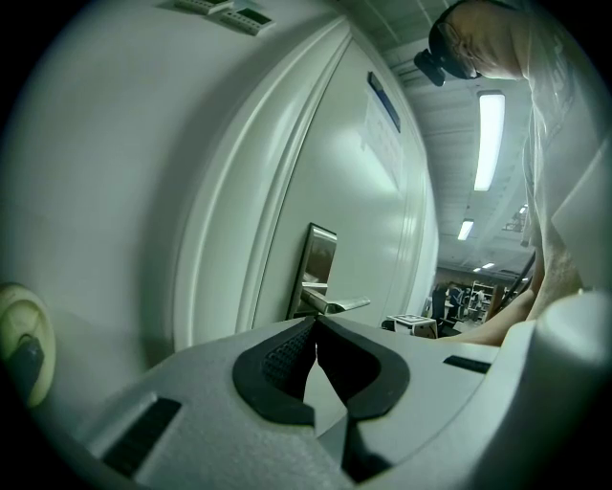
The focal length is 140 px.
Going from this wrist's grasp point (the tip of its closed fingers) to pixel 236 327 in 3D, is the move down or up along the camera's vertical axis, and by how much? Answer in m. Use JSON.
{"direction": "down", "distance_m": 0.063}

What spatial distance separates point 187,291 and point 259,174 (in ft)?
0.513

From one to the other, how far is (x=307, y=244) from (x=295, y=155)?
0.147m

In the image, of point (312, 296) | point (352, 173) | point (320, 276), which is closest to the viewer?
point (312, 296)

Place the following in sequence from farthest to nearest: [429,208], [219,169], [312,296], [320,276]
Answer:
[429,208] → [320,276] → [312,296] → [219,169]

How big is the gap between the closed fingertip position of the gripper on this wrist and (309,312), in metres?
0.161

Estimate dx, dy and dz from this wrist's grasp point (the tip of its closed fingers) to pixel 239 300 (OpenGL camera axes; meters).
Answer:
(-0.102, -0.020, -0.066)

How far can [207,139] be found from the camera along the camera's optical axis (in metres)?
0.118

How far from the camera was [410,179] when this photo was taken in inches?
24.70

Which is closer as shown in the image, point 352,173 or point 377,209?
point 352,173

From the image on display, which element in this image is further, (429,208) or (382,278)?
(429,208)

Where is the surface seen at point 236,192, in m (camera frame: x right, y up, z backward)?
(-0.082, 0.060, -0.147)

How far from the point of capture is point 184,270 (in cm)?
11.5

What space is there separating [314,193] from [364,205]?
0.175 m

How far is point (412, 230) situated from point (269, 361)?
2.920ft

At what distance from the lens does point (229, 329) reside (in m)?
0.166

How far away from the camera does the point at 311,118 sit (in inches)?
8.38

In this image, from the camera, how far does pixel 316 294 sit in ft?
0.805

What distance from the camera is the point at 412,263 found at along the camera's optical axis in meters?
0.782

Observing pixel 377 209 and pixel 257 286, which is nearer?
pixel 257 286

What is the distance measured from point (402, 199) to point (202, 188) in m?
0.678

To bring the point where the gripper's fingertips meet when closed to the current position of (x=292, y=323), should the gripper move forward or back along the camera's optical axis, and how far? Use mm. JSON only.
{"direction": "back", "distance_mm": 19}

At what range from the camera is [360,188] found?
33.5cm

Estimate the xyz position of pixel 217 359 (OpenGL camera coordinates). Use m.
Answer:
(-0.040, -0.050, -0.047)

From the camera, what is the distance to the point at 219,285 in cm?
14.9

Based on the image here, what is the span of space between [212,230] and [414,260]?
1.034m

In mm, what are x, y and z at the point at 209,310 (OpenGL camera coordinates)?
(-116, -75, -141)
